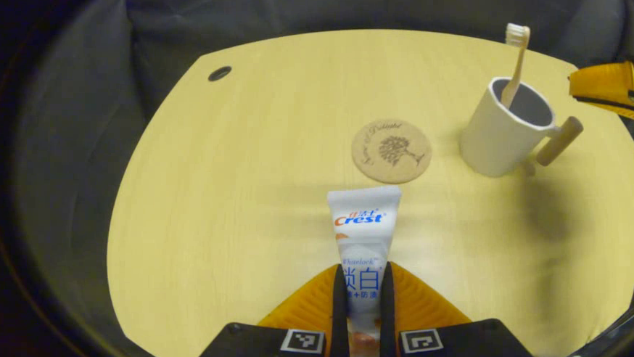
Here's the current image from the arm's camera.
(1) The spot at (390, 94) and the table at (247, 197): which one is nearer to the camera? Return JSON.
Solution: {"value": "table at (247, 197)"}
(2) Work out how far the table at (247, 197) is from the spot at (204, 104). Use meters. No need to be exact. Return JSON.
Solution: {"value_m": 0.26}
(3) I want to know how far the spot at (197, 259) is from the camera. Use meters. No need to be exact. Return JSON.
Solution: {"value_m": 0.23}
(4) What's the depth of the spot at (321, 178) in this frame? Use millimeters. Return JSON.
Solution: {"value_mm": 255}
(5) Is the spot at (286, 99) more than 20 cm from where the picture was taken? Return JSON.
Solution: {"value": true}
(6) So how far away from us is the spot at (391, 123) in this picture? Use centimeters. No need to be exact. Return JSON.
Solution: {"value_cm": 27}
